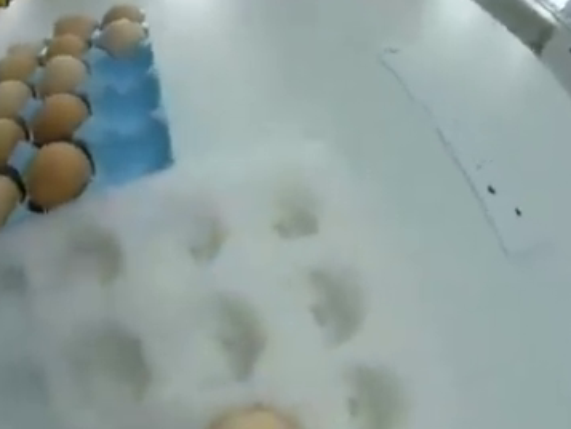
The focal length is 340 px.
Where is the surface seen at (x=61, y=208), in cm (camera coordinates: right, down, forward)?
(-11.5, -0.9, 14.8)

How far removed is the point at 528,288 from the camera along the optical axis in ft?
0.686

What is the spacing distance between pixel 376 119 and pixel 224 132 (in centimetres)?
12.4

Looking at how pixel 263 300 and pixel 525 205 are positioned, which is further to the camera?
pixel 525 205

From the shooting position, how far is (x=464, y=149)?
274mm

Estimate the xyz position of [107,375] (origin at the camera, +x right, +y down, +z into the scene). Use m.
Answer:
(-0.075, 0.065, 0.115)

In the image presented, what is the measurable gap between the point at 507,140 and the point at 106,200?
1.236 ft

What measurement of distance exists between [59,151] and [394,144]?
227mm

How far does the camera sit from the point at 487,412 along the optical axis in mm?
154

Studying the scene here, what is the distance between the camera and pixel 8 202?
0.139 meters

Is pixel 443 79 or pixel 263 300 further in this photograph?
pixel 443 79

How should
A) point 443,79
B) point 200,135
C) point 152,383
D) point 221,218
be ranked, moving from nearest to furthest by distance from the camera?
point 152,383 → point 221,218 → point 200,135 → point 443,79

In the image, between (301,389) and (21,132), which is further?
(21,132)

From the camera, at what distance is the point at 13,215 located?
141 millimetres

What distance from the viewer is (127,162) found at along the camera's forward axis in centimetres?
17.3

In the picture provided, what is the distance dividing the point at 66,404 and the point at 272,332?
0.100m

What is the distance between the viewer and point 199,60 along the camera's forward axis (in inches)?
10.86

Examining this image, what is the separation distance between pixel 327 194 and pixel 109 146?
12.9 cm

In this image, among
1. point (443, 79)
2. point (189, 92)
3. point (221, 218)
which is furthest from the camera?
point (443, 79)

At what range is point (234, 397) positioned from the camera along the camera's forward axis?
116mm

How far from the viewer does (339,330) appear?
0.150m

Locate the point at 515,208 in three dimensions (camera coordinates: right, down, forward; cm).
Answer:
(20.4, -1.7, 25.1)

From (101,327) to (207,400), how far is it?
0.057m
